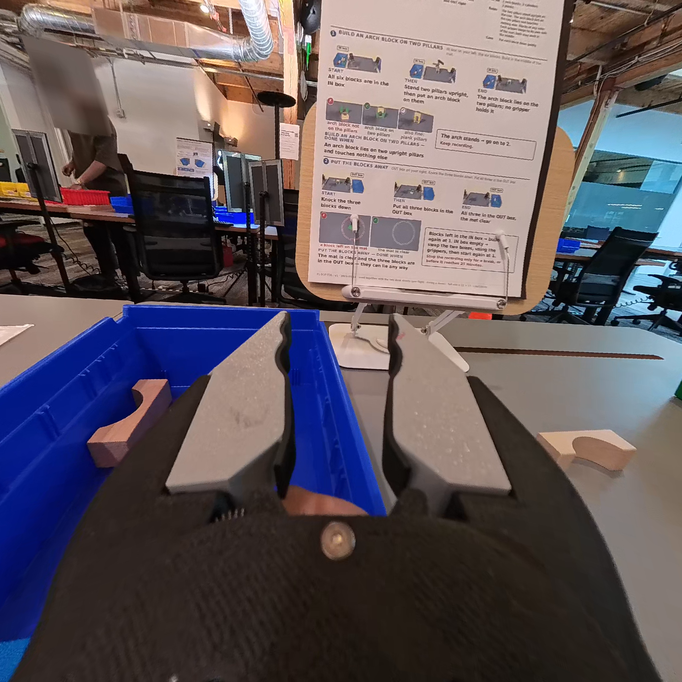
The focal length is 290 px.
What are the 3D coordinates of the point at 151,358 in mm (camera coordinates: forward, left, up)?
(334, 221, -21)

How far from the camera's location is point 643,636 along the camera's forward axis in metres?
0.178

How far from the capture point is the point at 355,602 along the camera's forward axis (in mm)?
43

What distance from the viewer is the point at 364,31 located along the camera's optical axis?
321 millimetres

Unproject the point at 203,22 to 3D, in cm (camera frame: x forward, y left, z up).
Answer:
(409.7, 196.6, 455.5)

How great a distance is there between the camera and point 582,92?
476.2 centimetres

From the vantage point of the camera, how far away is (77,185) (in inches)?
98.78

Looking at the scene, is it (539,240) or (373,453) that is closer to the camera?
(373,453)

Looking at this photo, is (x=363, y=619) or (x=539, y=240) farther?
(x=539, y=240)

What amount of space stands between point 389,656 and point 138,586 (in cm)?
3.9

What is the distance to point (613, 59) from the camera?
4222 mm

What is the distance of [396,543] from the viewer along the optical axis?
49 millimetres

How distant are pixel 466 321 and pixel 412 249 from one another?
373 mm

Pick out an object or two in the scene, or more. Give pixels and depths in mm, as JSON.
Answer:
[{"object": "pale arch block", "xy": [586, 452], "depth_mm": 307}, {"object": "dark arch block", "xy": [129, 425], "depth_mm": 250}, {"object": "blue bin", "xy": [74, 368], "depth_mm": 232}, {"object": "worktop", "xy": [553, 398], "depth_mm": 410}]

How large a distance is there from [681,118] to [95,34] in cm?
909.2

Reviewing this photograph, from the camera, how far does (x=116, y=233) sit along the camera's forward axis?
2248mm

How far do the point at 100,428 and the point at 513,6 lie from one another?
0.624 meters

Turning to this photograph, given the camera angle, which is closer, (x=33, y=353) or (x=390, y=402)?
(x=390, y=402)
